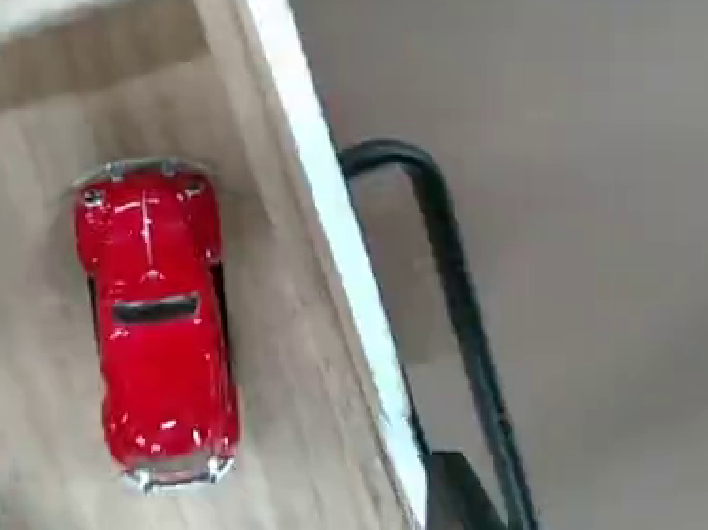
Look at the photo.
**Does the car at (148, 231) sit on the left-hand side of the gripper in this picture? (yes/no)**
yes

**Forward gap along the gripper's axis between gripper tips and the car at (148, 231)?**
approx. 0.07 m

